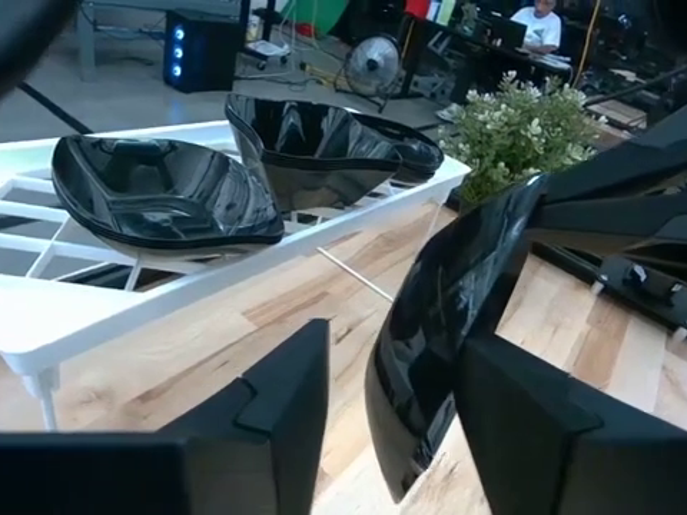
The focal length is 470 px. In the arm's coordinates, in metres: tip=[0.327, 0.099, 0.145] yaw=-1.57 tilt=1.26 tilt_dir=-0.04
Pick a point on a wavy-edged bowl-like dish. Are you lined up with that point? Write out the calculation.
Wavy-edged bowl-like dish: pixel (161, 193)
Where the gripper would land if lowered vertically: (386, 363)
Gap right in the picture ≈ -0.096 m
Gap up in the picture ≈ 0.119 m
Picture right, in the arm's axes = (cos(yaw), sin(yaw)) = (cos(-1.57), sin(-1.57)) = (0.001, -1.000)
Picture up, in the arm's axes = (-sin(yaw), cos(yaw)) = (1.000, 0.001)
Move = gap right × picture right + gap up × picture up = -0.096 × (0.001, -1.000) + 0.119 × (1.000, 0.001) = (0.119, 0.096) m
Target = tip + move = (0.327, 0.099) + (0.119, 0.096) = (0.446, 0.195) m
Length of the move = √(0.119² + 0.096²) = 0.153 m
Lined up (within 0.02 m)? 0.153 ≥ 0.02, so no
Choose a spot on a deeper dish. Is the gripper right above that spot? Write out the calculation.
Deeper dish: pixel (324, 143)
Where the gripper would land if lowered vertically: (386, 363)
Gap right in the picture ≈ -0.022 m
Gap up in the picture ≈ 0.234 m
Picture right, in the arm's axes = (cos(yaw), sin(yaw)) = (cos(-1.57), sin(-1.57)) = (0.001, -1.000)
Picture up, in the arm's axes = (-sin(yaw), cos(yaw)) = (1.000, 0.001)
Move = gap right × picture right + gap up × picture up = -0.022 × (0.001, -1.000) + 0.234 × (1.000, 0.001) = (0.234, 0.022) m
Target = tip + move = (0.327, 0.099) + (0.234, 0.022) = (0.561, 0.121) m
Length of the move = √(0.234² + 0.022²) = 0.235 m
Lined up (within 0.02 m)? 0.235 ≥ 0.02, so no
